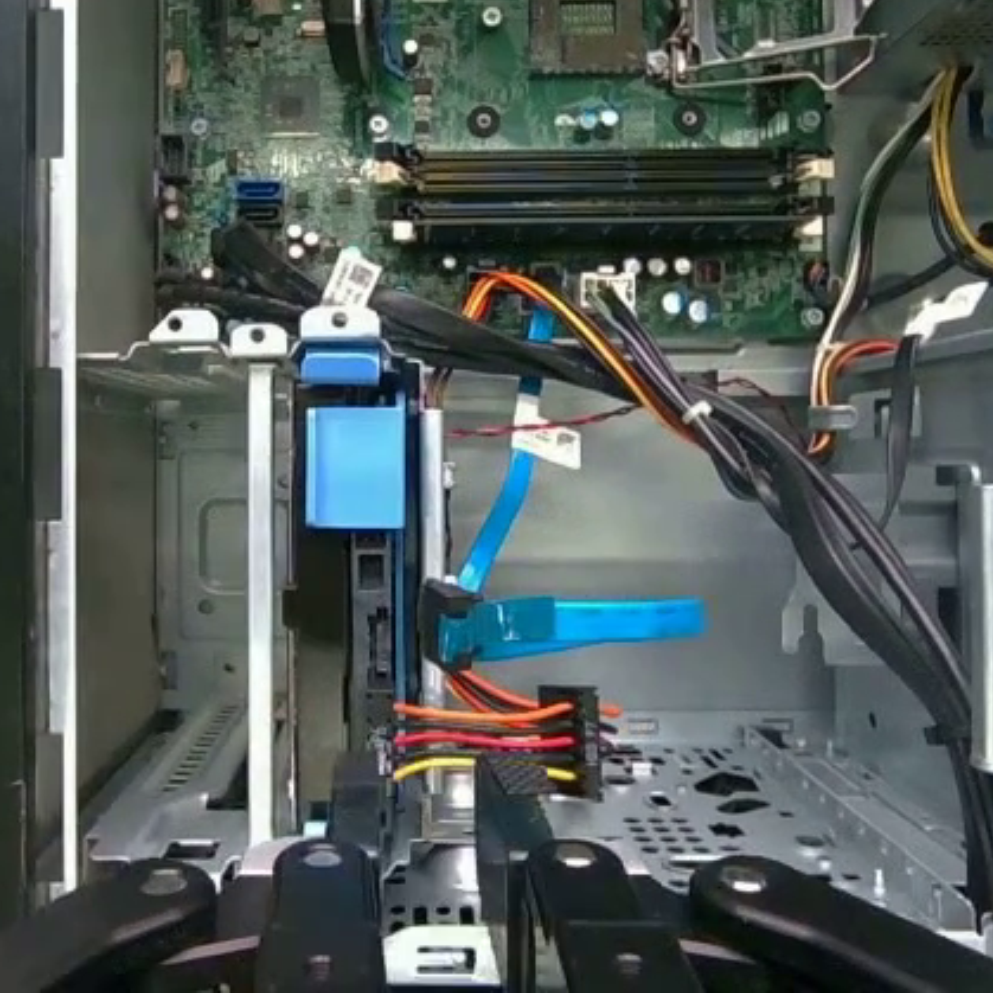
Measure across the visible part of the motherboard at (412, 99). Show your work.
Real size ≈ 24.4 cm
Opposite edges: (162, 99), (825, 99)
Size in the image = 825 - 162 = 663 px
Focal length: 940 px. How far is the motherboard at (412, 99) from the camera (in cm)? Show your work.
Depth = focal length × real size / size in the image = 940 × 24.4 / 663 = 34.6 cm
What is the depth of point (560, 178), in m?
0.335
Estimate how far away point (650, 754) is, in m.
0.340
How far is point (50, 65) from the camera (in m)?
0.197
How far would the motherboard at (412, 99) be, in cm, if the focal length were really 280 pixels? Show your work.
Depth = focal length × real size / size in the image = 280 × 24.4 / 663 = 10.3 cm
